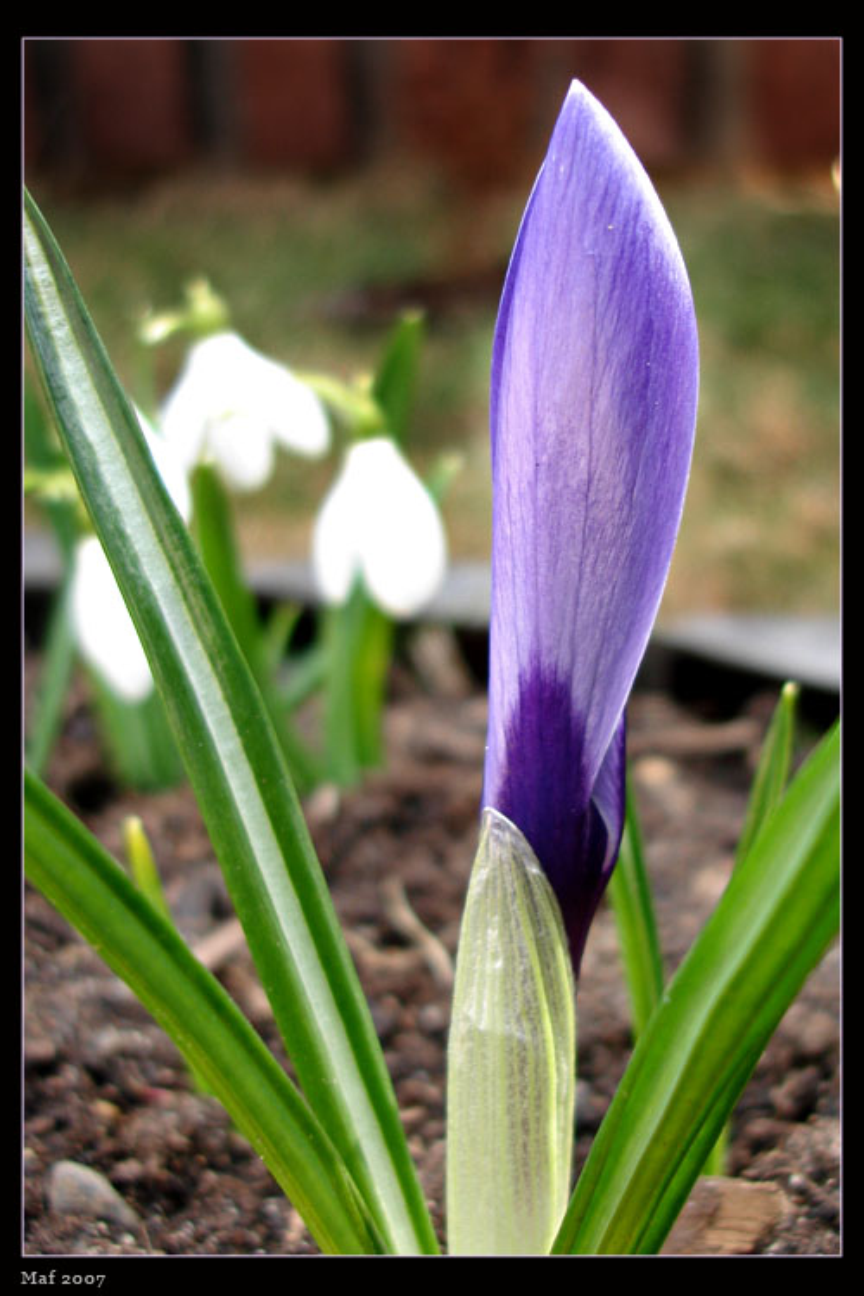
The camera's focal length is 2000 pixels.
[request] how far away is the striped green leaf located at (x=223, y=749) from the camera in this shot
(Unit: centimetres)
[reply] 12.7 cm
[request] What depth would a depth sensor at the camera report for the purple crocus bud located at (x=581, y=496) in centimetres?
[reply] 11.9 cm
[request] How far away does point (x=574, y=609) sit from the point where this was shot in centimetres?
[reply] 12.1 cm
